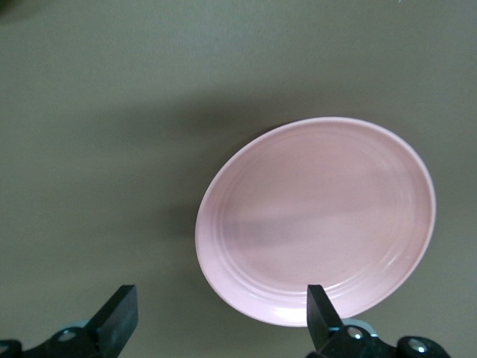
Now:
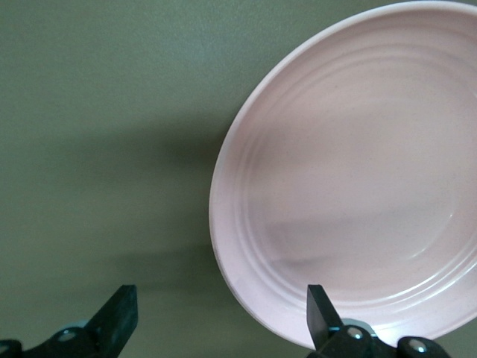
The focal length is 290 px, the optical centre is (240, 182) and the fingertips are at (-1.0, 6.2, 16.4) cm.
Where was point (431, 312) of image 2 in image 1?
[348, 300]
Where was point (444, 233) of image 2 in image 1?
[361, 248]
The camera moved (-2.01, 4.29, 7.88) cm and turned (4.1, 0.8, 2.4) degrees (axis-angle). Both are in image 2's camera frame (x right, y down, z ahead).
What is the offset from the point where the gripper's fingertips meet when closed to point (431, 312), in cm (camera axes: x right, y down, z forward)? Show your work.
Same point in image 1: (348, 300)
Lens distortion: small
Without the rotation = (348, 300) rotated by (-4.1, -0.8, -2.4) degrees = (352, 319)
Parallax in x = 352 − 431 = -79 px
Pixels from centre = 352 − 240 = 112 px
Depth = (focal length × move right − pixels from centre × move ahead) / parallax = (290 × (-2.01) − 112 × 7.88) / (-79) = (-582.9 − 882.56) / (-79) = -1465.46 / (-79) = 18.6 cm
Right of the camera ≈ 12.4 cm
Down from the camera ≈ 8.4 cm
Offset = (right, down, depth) − fingertips = (12.4, 8.4, 18.6) − (-1.0, 6.2, 16.4) = (13.4, 2.2, 2.2) cm
Between the fingers? no
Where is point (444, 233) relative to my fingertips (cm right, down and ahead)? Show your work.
Same point in image 1: (361, 248)
Lens distortion: small
Without the rotation = (361, 248) rotated by (-4.1, -0.8, -2.4) degrees = (362, 265)
Parallax in x = 362 − 444 = -82 px
Pixels from centre = 362 − 240 = 122 px
Depth = (focal length × move right − pixels from centre × move ahead) / parallax = (290 × (-2.01) − 122 × 7.88) / (-82) = (-582.9 − 961.36) / (-82) = -1544.26 / (-82) = 18.8 cm
Right of the camera ≈ 13.4 cm
Down from the camera ≈ 3.3 cm
Offset = (right, down, depth) − fingertips = (13.4, 3.3, 18.8) − (-1.0, 6.2, 16.4) = (14.4, -2.9, 2.4) cm
Between the fingers? no
